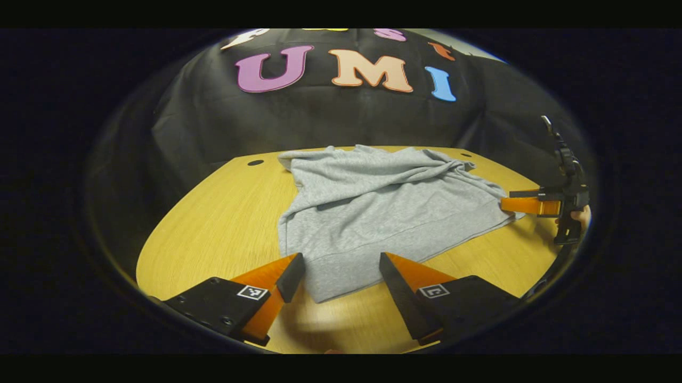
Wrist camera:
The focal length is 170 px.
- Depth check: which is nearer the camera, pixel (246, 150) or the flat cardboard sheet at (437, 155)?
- no flat cardboard sheet in this image
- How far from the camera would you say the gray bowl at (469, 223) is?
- not found
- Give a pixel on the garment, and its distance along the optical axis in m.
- (384, 213), 0.232 m
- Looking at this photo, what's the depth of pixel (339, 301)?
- 0.123 m
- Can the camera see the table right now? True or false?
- true
